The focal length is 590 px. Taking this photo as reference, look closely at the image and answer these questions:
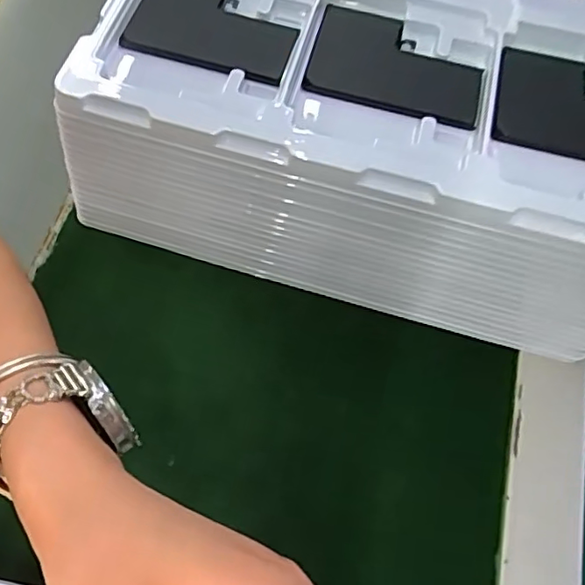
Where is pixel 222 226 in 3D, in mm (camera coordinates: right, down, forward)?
(-42, -38, 343)

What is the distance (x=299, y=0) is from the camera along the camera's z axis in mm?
350

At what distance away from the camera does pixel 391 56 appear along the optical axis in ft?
1.131

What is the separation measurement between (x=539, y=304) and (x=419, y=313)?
6.3 centimetres

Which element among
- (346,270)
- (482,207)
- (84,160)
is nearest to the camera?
(482,207)

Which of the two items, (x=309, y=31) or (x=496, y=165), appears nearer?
(x=496, y=165)

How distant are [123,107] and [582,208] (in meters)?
0.220

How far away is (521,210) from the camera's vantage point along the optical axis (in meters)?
0.293

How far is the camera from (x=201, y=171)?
0.306 m

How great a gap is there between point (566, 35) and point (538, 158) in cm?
9.4

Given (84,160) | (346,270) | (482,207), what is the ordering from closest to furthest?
(482,207) → (84,160) → (346,270)

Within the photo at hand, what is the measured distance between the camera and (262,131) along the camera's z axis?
29.1 cm

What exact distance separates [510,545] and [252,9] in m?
0.321

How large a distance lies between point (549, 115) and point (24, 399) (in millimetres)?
292

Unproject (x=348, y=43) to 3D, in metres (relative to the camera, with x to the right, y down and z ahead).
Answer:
(0.028, -0.137, 0.351)

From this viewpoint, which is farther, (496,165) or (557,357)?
(557,357)

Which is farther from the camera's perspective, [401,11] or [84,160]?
[401,11]

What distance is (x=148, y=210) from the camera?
0.344 m

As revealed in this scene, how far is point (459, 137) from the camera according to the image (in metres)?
0.321

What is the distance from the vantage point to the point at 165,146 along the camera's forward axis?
0.295 meters

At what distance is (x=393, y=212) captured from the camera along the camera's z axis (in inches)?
11.93

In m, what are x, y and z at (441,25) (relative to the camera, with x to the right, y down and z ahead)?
(0.079, -0.146, 0.358)

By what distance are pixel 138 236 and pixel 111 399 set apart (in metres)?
0.157
